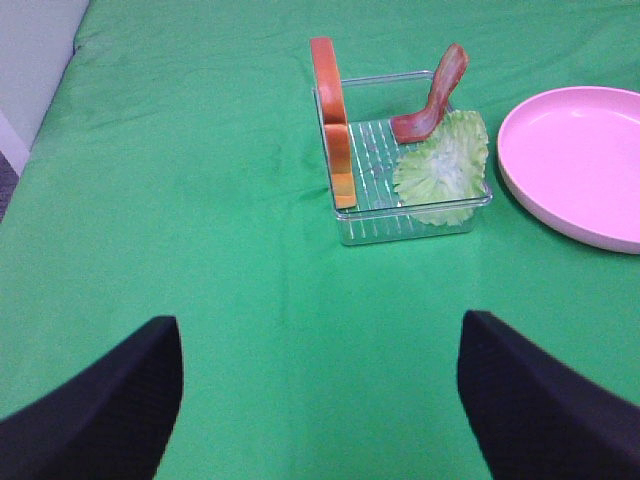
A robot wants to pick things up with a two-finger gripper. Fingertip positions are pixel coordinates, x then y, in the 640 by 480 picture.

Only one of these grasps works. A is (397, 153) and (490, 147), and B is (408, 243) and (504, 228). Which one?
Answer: A

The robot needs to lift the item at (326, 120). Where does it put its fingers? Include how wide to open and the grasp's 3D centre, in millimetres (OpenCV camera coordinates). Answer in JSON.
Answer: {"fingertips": [[397, 170], [493, 164]], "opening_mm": 86, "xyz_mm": [115, -46, 447]}

